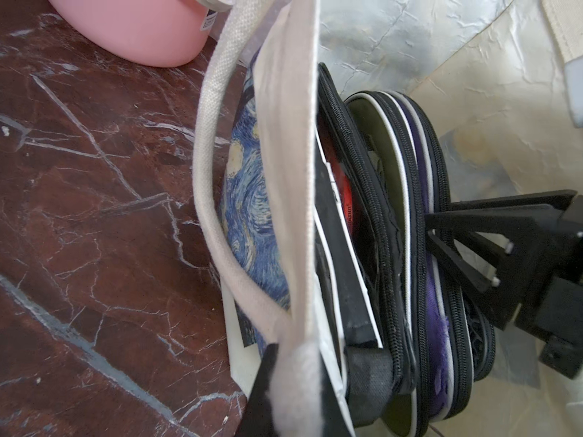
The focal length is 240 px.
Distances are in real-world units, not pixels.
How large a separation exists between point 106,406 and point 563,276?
0.922ft

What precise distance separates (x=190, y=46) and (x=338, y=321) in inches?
13.11

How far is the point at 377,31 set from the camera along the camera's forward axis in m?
0.20

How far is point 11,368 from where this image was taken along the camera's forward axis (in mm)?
153

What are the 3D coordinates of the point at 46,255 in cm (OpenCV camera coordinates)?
(-18.2, 2.6, 18.1)

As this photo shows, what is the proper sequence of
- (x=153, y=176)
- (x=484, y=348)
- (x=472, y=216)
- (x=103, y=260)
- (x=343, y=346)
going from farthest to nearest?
(x=153, y=176) → (x=103, y=260) → (x=484, y=348) → (x=472, y=216) → (x=343, y=346)

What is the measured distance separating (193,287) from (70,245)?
9.9 cm

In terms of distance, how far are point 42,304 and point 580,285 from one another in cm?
31.3

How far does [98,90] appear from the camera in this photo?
250 mm

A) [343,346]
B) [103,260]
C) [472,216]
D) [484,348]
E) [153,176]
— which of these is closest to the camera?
[343,346]

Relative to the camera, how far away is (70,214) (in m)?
0.20

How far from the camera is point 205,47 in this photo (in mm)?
364

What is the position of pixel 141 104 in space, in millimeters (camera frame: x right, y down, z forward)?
(-167, -119, 272)

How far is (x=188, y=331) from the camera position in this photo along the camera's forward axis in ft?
0.70

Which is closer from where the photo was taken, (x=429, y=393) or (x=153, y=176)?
(x=429, y=393)

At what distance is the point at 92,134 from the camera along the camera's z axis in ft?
0.76

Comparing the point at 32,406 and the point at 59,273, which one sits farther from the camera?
the point at 59,273

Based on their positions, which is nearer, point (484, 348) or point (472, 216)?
point (472, 216)

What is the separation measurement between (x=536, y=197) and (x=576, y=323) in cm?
8.0

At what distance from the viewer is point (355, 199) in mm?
164

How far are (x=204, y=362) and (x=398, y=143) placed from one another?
0.746 feet

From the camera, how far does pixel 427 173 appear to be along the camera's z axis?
0.599 ft

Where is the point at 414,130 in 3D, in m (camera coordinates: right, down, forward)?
(0.094, -0.062, 0.185)
